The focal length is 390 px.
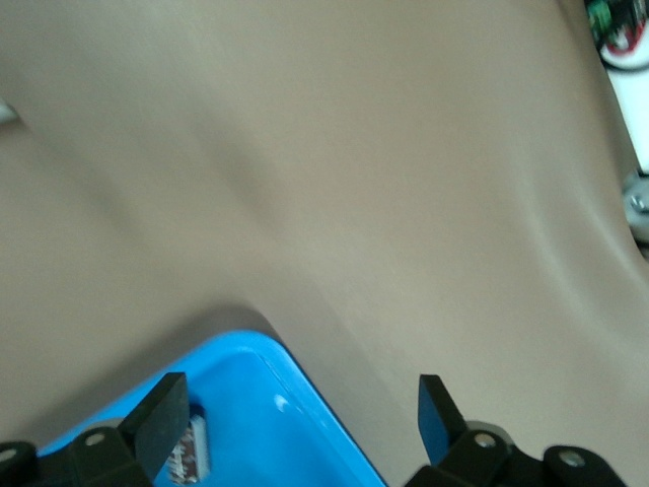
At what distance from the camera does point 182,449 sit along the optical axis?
10.32 inches

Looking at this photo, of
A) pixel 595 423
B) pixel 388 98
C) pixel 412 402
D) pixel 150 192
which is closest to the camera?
pixel 150 192

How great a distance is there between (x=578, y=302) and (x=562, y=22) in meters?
0.228

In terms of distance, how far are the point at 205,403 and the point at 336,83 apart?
25.0cm

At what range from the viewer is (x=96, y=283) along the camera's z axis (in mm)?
263

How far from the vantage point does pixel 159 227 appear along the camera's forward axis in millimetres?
264

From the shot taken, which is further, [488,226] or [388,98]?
[488,226]

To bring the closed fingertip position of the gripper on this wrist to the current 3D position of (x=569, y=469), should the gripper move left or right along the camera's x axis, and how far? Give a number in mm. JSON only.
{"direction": "right", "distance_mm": 67}

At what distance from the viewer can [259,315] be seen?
0.290 metres

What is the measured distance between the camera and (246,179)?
270mm

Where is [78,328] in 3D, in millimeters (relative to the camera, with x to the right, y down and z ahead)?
(-170, 55, 266)

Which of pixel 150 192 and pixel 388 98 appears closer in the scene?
pixel 150 192

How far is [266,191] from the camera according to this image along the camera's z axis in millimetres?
274

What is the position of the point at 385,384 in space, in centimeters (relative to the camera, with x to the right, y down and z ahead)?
(4.8, 11.2, 32.3)

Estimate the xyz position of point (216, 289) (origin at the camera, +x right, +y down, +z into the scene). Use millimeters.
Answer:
(-79, 30, 280)

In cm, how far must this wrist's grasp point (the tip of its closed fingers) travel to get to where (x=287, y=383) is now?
11.3

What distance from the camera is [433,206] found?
11.90 inches

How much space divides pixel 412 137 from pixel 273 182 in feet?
0.351

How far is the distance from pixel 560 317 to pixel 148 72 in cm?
37.5

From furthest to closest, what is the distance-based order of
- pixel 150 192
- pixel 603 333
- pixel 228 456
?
pixel 603 333 → pixel 228 456 → pixel 150 192

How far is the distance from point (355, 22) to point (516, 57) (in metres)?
0.127

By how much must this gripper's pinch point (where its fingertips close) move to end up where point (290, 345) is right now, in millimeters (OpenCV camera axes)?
(-18, 12, 135)

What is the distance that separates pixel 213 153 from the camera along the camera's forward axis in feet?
0.862

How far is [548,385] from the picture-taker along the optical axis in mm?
360

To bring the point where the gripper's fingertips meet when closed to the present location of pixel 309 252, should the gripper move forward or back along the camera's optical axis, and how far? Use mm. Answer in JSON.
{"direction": "forward", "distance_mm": 125}

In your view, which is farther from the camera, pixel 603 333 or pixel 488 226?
pixel 603 333

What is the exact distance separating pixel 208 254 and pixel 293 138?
10.0 cm
